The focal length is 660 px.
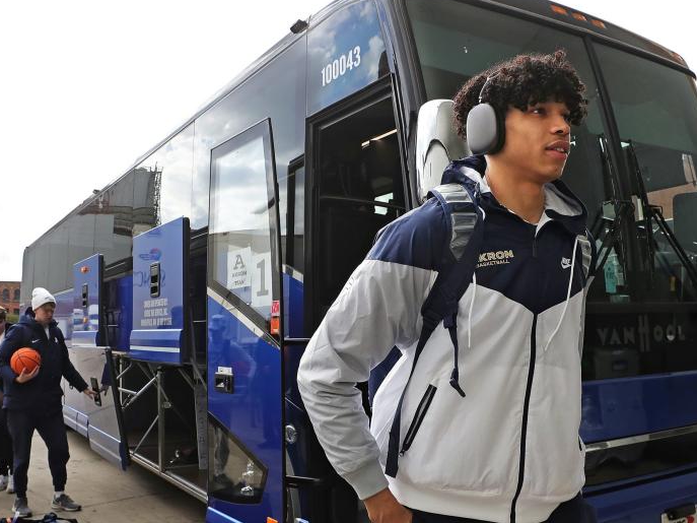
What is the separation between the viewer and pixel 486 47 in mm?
3421

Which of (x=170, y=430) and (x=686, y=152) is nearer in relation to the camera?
(x=686, y=152)

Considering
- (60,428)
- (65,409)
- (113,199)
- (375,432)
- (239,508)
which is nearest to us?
(375,432)

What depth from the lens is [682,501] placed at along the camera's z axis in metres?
3.12

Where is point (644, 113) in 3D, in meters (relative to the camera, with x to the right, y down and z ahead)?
(1.61, -0.80, 3.84)

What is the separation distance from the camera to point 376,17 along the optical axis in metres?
3.36

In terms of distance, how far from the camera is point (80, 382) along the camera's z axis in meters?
6.10

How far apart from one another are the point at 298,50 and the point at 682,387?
110 inches

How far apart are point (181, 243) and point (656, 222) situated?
125 inches

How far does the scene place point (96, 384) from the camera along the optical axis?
7.23m

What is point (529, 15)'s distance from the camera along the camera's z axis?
3.63m

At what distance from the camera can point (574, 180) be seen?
3262 millimetres

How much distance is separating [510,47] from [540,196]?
195 centimetres

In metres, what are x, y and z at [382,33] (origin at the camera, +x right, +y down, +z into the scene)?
(0.16, -1.10, 3.30)

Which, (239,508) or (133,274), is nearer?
(239,508)

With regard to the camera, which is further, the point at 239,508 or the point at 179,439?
the point at 179,439

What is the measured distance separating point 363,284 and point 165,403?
4.81m

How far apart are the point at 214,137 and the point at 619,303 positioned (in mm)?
3059

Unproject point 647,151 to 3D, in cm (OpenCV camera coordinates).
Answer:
(155, -56, 365)

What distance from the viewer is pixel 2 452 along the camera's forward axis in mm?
6127

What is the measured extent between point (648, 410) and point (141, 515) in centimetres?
447

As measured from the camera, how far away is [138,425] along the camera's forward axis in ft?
21.3

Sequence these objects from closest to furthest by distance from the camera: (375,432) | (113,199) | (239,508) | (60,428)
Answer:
(375,432), (239,508), (60,428), (113,199)
